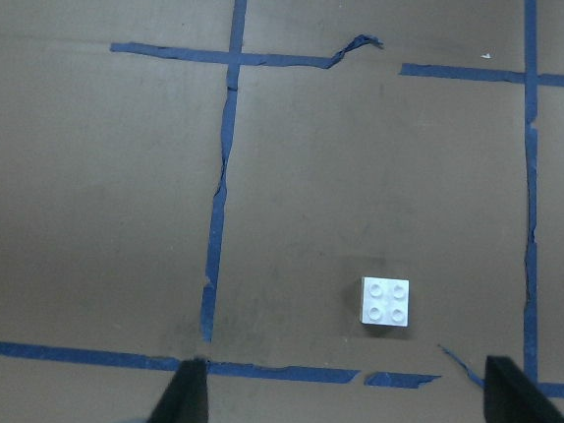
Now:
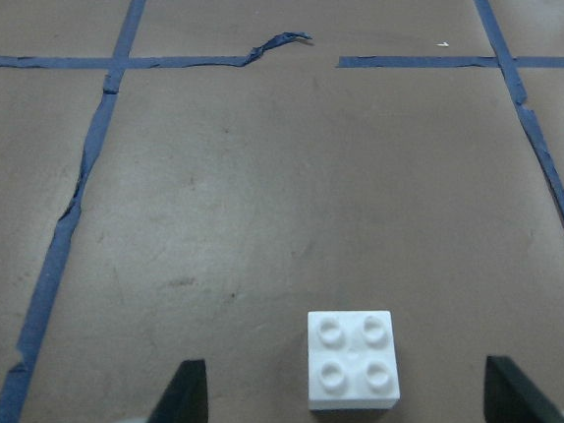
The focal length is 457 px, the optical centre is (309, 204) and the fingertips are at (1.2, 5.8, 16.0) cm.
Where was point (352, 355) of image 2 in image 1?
[386, 303]
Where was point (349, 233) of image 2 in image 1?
[391, 219]
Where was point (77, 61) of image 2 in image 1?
[203, 54]
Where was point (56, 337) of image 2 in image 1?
[225, 271]
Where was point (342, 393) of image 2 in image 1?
[378, 321]
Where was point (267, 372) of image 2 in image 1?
[338, 299]
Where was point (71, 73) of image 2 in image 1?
[200, 66]
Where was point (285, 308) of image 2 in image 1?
[350, 264]
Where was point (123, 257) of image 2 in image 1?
[256, 224]
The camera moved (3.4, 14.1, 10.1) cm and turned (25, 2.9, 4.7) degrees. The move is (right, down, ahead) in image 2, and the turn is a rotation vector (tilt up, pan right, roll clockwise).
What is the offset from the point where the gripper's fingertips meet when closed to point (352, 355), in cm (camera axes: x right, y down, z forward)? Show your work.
Match in image 1: (386, 303)
Lens distortion: small
Corrected for the turn = (386, 303) rotated by (-25, -2.9, -4.7) degrees = (395, 541)
Parallax in y = 541 - 355 = 186 px
Pixels from centre = 541 - 204 = 337 px
Depth = (focal length * move down - pixels from centre * move ahead) / parallax = (457 * 14.1 - 337 * 10.1) / 186 = (6443.7 - 3403.7) / 186 = 3040 / 186 = 16.3 cm
Right of the camera = (x - centre x) * depth / focal length = (352 - 309) * 16.3 / 457 = 1.5 cm
Down from the camera = (y - centre y) * depth / focal length = (355 - 204) * 16.3 / 457 = 5.4 cm
Offset = (right, down, depth) - fingertips = (1.5, 5.4, 16.3) - (1.2, 5.8, 16.0) = (0.3, -0.4, 0.3) cm
Would the fingertips close on that exact spot? yes
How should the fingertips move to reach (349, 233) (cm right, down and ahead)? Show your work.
Match in image 1: (391, 219)
Lens distortion: small
Corrected for the turn = (391, 219) rotated by (-25, -2.9, -4.7) degrees = (385, 427)
Parallax in y = 427 - 233 = 194 px
Pixels from centre = 427 - 204 = 223 px
Depth = (focal length * move down - pixels from centre * move ahead) / parallax = (457 * 14.1 - 223 * 10.1) / 194 = (6443.7 - 2252.3) / 194 = 4191.4 / 194 = 21.6 cm
Right of the camera = (x - centre x) * depth / focal length = (349 - 309) * 21.6 / 457 = 1.9 cm
Down from the camera = (y - centre y) * depth / focal length = (233 - 204) * 21.6 / 457 = 1.4 cm
Offset = (right, down, depth) - fingertips = (1.9, 1.4, 21.6) - (1.2, 5.8, 16.0) = (0.7, -4.4, 5.6) cm
Would the fingertips close on that exact spot? no
